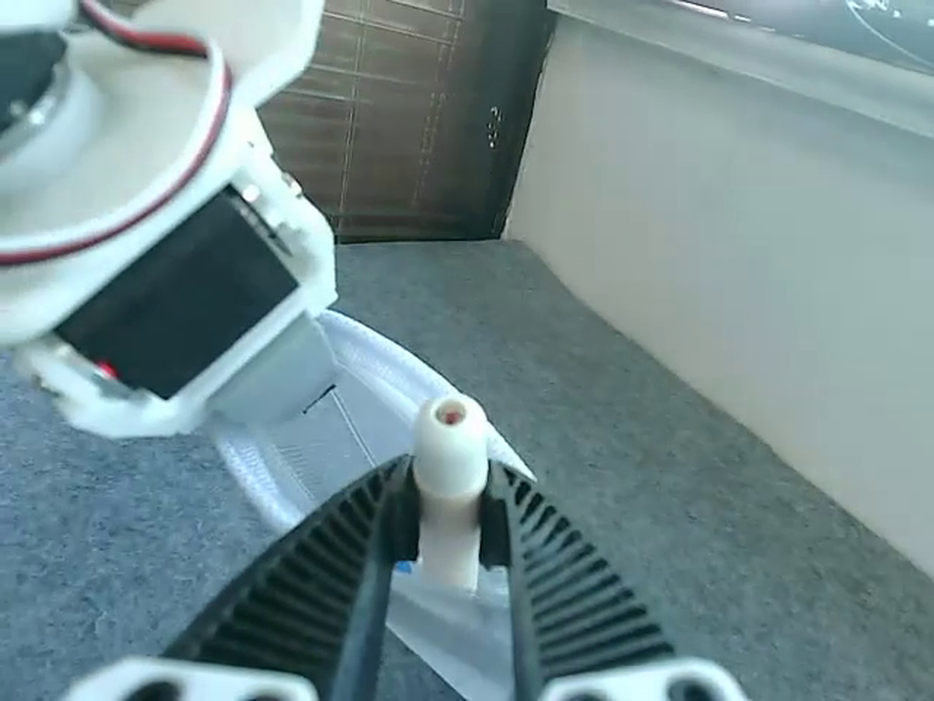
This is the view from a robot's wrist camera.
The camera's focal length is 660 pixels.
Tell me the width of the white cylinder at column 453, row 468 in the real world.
0.011 meters
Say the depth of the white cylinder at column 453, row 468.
0.115 meters
